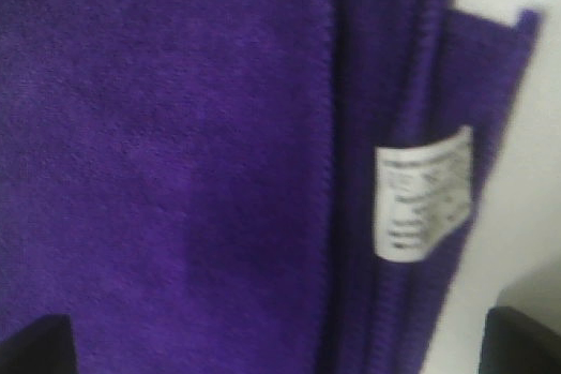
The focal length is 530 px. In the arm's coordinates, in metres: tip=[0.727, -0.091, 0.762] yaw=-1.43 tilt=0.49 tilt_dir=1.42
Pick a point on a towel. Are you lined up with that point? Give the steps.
Towel: at (170, 209)
Where the gripper would land: (289, 337)
Error right in the picture ≈ -0.036 m
Error up in the picture ≈ 0.026 m
Picture right, in the arm's axes = (cos(yaw), sin(yaw)) = (cos(-1.43), sin(-1.43)) = (0.140, -0.990)
Picture up, in the arm's axes = (-sin(yaw), cos(yaw)) = (0.990, 0.140)
Move = error right × picture right + error up × picture up = -0.036 × (0.140, -0.990) + 0.026 × (0.990, 0.140) = (0.021, 0.039) m
Target = tip + move = (0.727, -0.091) + (0.021, 0.039) = (0.748, -0.052) m
Length of the move = √(0.021² + 0.039²) = 0.044 m
Lined up (within 0.02 m)? 0.044 ≥ 0.02, so no
